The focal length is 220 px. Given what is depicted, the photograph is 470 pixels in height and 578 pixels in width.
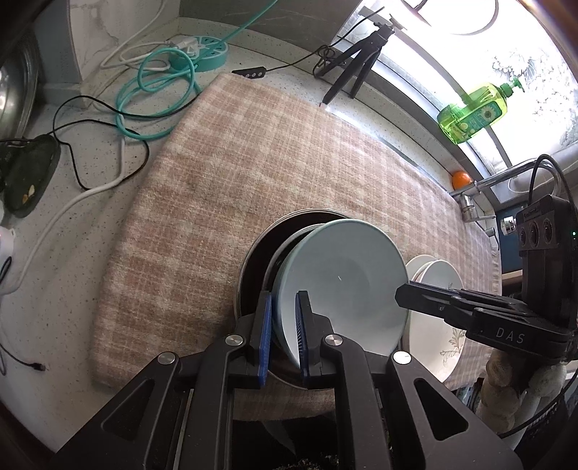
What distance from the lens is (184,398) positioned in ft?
0.20

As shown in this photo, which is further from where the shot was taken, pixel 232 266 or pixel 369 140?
pixel 369 140

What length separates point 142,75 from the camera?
242mm

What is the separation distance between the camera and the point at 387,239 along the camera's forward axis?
0.16m

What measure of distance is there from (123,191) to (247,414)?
0.29 m

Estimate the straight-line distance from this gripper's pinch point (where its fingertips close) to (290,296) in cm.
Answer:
0.6

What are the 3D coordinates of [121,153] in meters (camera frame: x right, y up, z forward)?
(-0.209, 0.111, 0.212)

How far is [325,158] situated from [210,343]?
26.3 centimetres

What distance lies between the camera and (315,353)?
0.07m

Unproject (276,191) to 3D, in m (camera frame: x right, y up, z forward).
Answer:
(-0.009, 0.055, 0.245)

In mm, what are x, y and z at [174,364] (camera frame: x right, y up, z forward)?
(-39, -44, 62)

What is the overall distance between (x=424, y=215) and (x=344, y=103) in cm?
28.3

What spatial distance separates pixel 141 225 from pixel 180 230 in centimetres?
4.1

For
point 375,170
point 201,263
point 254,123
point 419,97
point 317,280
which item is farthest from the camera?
point 419,97

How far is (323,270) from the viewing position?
14.9 cm

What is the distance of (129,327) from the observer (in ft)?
0.52

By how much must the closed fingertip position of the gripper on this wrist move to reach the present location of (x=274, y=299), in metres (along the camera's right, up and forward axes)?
(-0.006, 0.002, -0.011)

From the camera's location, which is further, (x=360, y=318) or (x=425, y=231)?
(x=425, y=231)

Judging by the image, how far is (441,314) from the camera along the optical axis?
0.12 m

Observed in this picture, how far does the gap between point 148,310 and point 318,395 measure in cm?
20.2

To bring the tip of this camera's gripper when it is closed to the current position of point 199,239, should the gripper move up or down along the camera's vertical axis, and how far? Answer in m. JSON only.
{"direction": "up", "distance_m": 0.036}

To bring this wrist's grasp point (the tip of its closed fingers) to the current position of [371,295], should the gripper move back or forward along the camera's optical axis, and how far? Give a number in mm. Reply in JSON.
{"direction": "forward", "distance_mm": 32}

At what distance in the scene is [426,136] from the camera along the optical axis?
0.44m

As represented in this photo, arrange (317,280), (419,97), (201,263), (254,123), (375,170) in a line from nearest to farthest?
(317,280) → (201,263) → (254,123) → (375,170) → (419,97)

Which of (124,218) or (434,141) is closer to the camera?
(124,218)

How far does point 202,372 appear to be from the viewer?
0.06m

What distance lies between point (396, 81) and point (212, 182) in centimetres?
50.5
